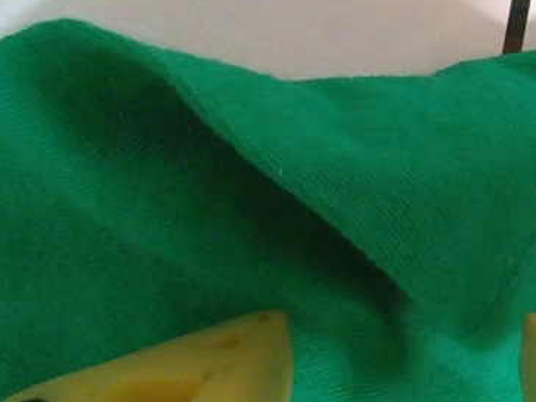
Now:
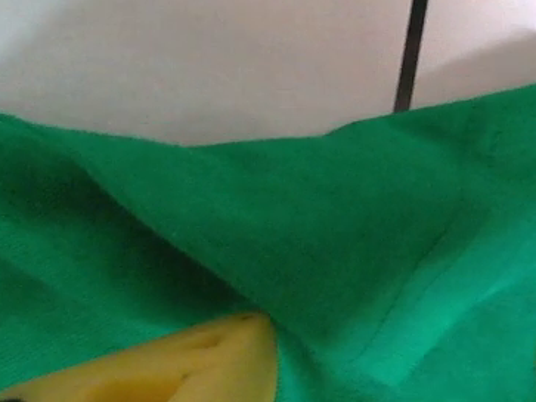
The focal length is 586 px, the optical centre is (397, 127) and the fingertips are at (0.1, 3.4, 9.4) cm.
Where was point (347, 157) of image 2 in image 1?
[465, 96]
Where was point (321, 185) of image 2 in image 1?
[441, 124]
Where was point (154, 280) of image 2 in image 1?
[241, 231]
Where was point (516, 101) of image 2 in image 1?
out of view
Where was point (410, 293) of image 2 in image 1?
[533, 259]
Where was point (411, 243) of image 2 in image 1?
out of view
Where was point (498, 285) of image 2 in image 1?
out of view
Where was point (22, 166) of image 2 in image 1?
[98, 86]
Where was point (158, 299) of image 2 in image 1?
[243, 255]
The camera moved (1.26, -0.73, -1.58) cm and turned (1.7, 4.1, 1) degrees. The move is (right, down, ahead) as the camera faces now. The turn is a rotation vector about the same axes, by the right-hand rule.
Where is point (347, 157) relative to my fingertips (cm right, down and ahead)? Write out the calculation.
In image 1: (465, 96)
Lens distortion: small
With the camera's turn undone = (465, 96) rotated by (-1.7, -4.1, -1) degrees = (422, 113)
Disparity in x = 422 − 347 = 75 px
Pixels from centre = 422 − 397 = 25 px
Depth = (focal length × move right − pixels from centre × move ahead) / disparity = (586 × 1.26 − 25 × (-1.58)) / 75 = (738.36 − (-39.5)) / 75 = 777.86 / 75 = 10.4 cm
Right of the camera = (x − centre x) × depth / focal length = (347 − 397) × 10.4 / 586 = -0.9 cm
Down from the camera = (y − centre y) × depth / focal length = (157 − 127) × 10.4 / 586 = 0.5 cm
Offset = (right, down, depth) − fingertips = (-0.9, 0.5, 10.4) − (0.1, 3.4, 9.4) = (-1.0, -2.9, 1.0) cm
Is that point where the fingertips would close? no
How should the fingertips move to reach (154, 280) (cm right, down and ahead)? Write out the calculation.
In image 1: (241, 231)
Lens distortion: small
With the camera's turn undone = (241, 231) rotated by (-1.7, -4.1, -1) degrees = (196, 255)
Disparity in x = 196 − 154 = 42 px
Pixels from centre = 196 − 397 = -201 px
Depth = (focal length × move right − pixels from centre × move ahead) / disparity = (586 × 1.26 − (-201) × (-1.58)) / 42 = (738.36 − 317.58) / 42 = 420.78 / 42 = 10.0 cm
Right of the camera = (x − centre x) × depth / focal length = (154 − 397) × 10.0 / 586 = -4.1 cm
Down from the camera = (y − centre y) × depth / focal length = (280 − 127) × 10.0 / 586 = 2.6 cm
Offset = (right, down, depth) − fingertips = (-4.1, 2.6, 10.0) − (0.1, 3.4, 9.4) = (-4.2, -0.8, 0.6) cm
Is that point where the fingertips would close? maybe
